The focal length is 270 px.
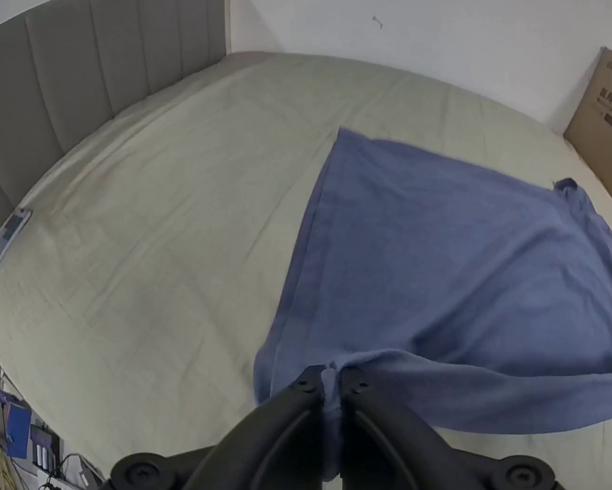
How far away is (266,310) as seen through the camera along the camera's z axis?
0.221 m

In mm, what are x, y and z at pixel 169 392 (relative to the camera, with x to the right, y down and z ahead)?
(-110, 112, 172)

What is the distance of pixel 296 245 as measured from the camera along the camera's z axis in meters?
0.266

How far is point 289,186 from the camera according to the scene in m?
0.326

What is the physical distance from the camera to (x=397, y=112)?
504 mm

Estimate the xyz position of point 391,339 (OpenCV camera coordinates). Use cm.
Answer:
(6.9, 7.8, 20.1)

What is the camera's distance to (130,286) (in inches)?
9.03

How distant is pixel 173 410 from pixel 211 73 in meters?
0.864

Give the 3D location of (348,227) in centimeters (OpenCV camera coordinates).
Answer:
(4.5, -1.9, 28.4)

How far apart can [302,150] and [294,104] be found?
0.188m

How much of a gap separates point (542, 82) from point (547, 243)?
0.952m

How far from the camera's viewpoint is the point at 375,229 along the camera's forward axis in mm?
283

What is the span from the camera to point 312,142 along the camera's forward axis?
39.5 cm

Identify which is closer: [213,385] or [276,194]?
[213,385]

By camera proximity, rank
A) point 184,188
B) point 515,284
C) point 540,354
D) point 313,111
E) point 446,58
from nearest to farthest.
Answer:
point 540,354, point 515,284, point 184,188, point 313,111, point 446,58

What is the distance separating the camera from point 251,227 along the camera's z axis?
28.0 centimetres

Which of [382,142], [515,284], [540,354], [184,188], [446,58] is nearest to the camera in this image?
[540,354]

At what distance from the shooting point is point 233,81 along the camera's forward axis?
60.8 centimetres

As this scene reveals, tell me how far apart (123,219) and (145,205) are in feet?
0.111

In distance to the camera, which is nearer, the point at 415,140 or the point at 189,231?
the point at 189,231

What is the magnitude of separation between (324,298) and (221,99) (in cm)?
50.9

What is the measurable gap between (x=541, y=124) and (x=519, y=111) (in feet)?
0.361
